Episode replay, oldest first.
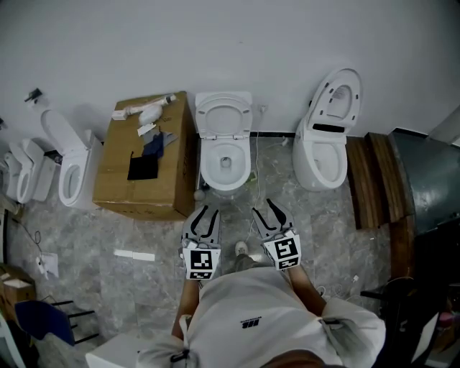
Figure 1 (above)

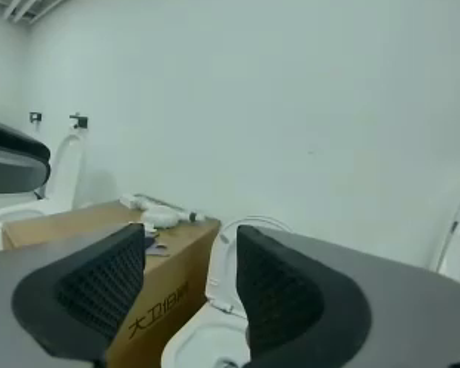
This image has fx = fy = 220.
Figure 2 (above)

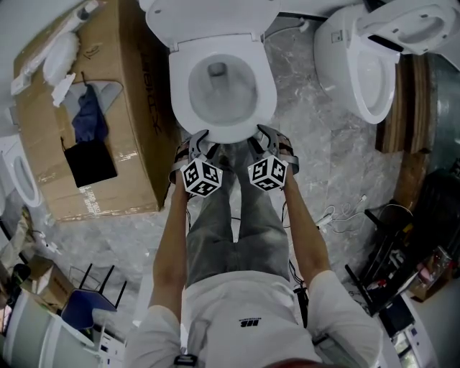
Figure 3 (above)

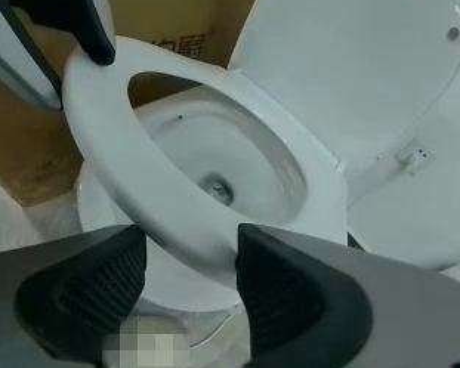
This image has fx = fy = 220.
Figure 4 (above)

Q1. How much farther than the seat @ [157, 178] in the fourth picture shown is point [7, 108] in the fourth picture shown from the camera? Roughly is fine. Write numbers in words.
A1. six inches

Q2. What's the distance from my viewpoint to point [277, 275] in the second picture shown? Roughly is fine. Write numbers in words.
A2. four inches

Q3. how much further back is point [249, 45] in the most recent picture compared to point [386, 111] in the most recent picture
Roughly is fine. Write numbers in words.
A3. three inches

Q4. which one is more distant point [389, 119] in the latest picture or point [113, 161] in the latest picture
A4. point [389, 119] in the latest picture

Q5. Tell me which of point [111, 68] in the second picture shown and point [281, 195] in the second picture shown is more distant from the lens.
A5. point [111, 68] in the second picture shown

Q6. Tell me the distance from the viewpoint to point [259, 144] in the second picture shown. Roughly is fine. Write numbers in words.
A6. forty-one inches

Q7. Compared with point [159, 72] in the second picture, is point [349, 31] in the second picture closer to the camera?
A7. yes

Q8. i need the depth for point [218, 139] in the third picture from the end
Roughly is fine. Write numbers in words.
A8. forty-five inches

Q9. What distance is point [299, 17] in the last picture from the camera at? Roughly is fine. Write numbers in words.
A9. thirteen inches

